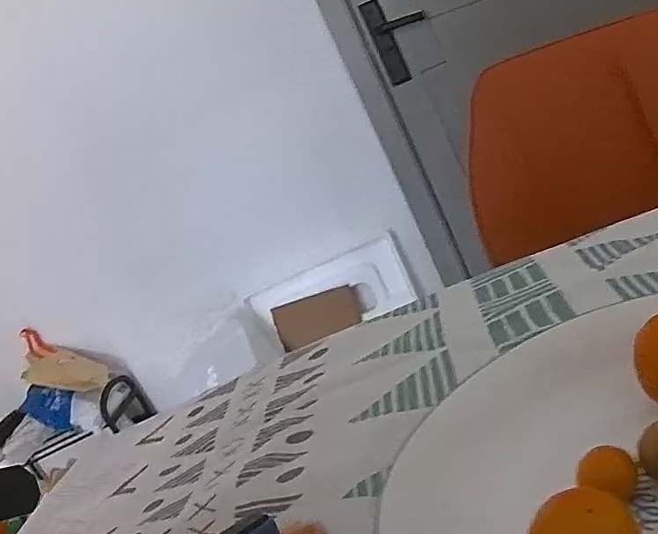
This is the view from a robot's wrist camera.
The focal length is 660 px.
If you stretched a string from the surface at (5, 367) straight to the surface at (223, 143), how long would it be?
Answer:
around 110.5 centimetres
If you stretched a string from the surface at (200, 529) straight to the surface at (535, 459), how long would it be?
Answer:
around 20.8 centimetres
If you stretched a string from the surface at (580, 395) straight to the surface at (217, 454), how long would it be?
Answer:
around 28.1 centimetres
